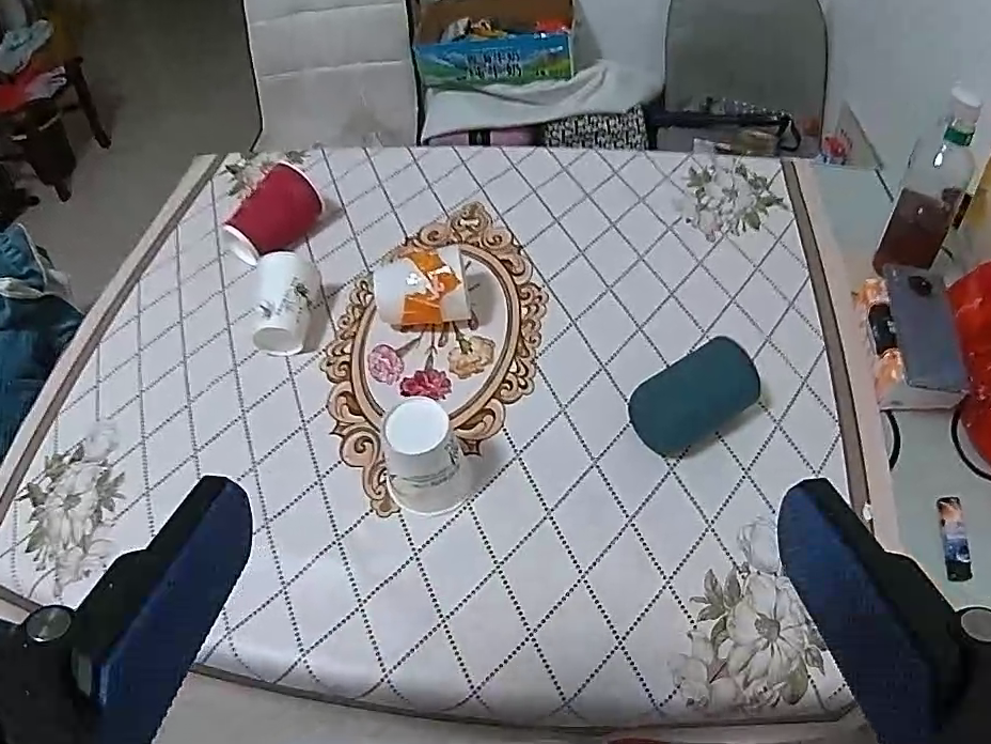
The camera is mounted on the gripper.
Determine the physical width of the white paper cup at x=424, y=455. (Unit: inches)

2.6 in

Report the longest visible dimension of the white mug at x=288, y=281. (Unit: inches)

4.6 in

How far from the camera would you say the red cup at x=277, y=214 is in inches?

30.6 in

How far off is the red cup at x=277, y=214 from the white mug at x=288, y=281 in inches?

4.9 in

